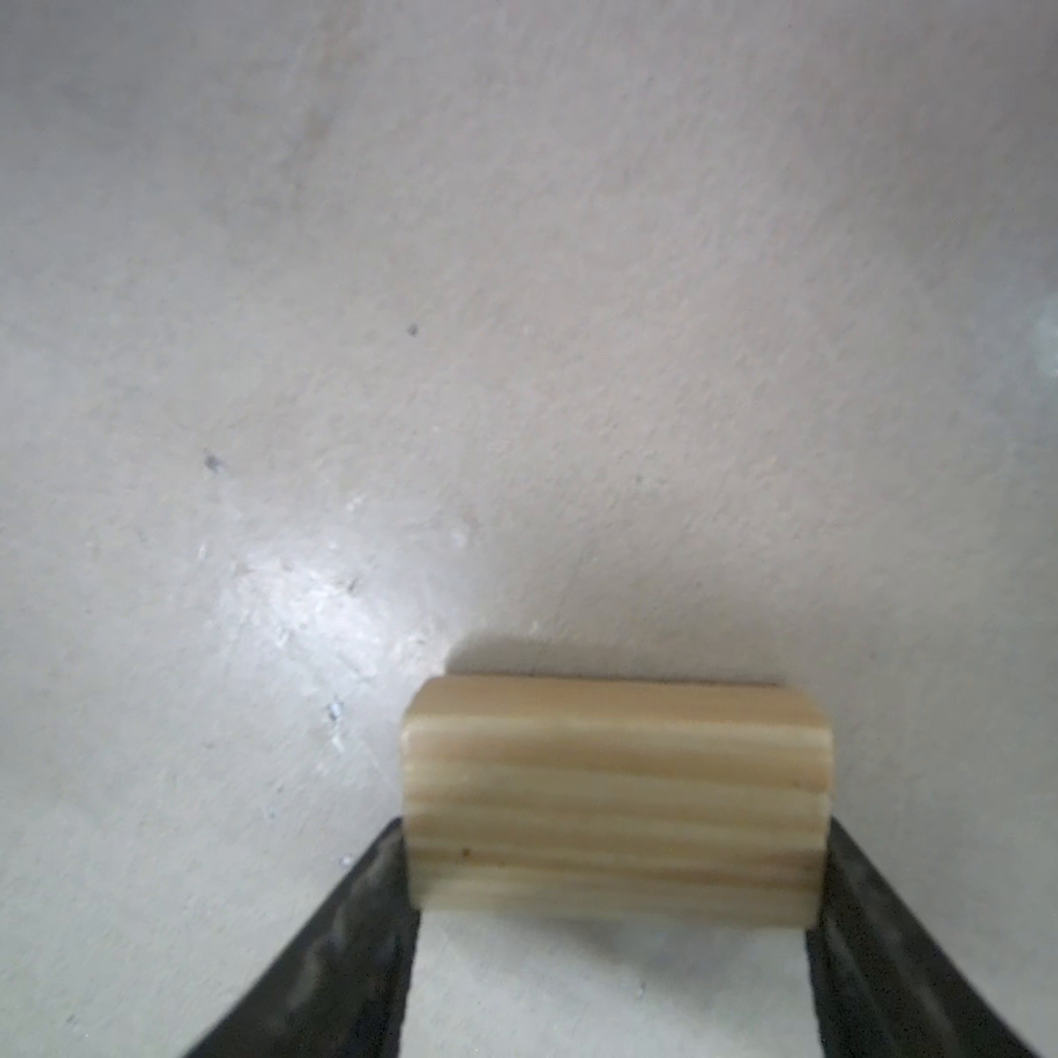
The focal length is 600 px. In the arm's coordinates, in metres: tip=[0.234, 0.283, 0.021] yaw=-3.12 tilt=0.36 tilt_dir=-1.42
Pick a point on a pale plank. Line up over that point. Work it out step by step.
Pale plank: pixel (613, 787)
Spot straight below the gripper: (604, 861)
Error right in the image ≈ 0.002 m
Error up in the image ≈ 0.017 m
Image right, in the arm's axes = (cos(yaw), sin(yaw)) = (cos(-3.12), sin(-3.12)) = (-1.000, -0.022)
Image up, in the arm's axes = (-sin(yaw), cos(yaw)) = (0.022, -1.000)
Move = error right × image right + error up × image up = 0.002 × (-1.000, -0.022) + 0.017 × (0.022, -1.000) = (-0.002, -0.017) m
Target = tip + move = (0.234, 0.283) + (-0.002, -0.017) = (0.232, 0.266) m
Length of the move = √((-0.002)² + (-0.017)²) = 0.017 m
Lined up before moving (within 0.02 m)? 0.017 < 0.02, so yes
